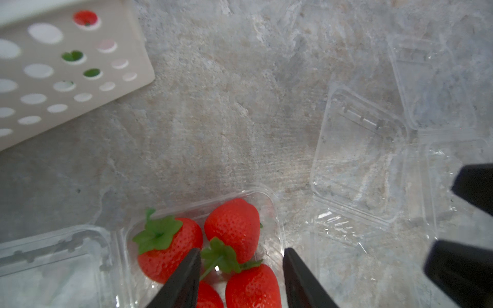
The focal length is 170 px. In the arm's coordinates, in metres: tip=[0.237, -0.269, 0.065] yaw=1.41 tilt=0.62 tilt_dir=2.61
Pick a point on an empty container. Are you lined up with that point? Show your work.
Empty container: pixel (354, 171)
Going straight down, the gripper lands at: (236, 244)
Gap right in the picture ≈ 0.135 m
Gap up in the picture ≈ 0.044 m
Picture right, in the arm's axes = (cos(yaw), sin(yaw)) = (cos(1.41), sin(1.41)) = (0.160, 0.987)
Picture up, in the arm's axes = (-sin(yaw), cos(yaw)) = (-0.987, 0.160)
Move = gap right · picture right + gap up · picture up = 0.135 · (0.160, 0.987) + 0.044 · (-0.987, 0.160) = (-0.022, 0.140) m
Target = tip + move = (0.237, -0.269) + (-0.022, 0.140) = (0.215, -0.129) m
Length of the move = √((-0.022)² + 0.140²) = 0.142 m
Lined up (within 0.02 m)? 0.142 ≥ 0.02, so no
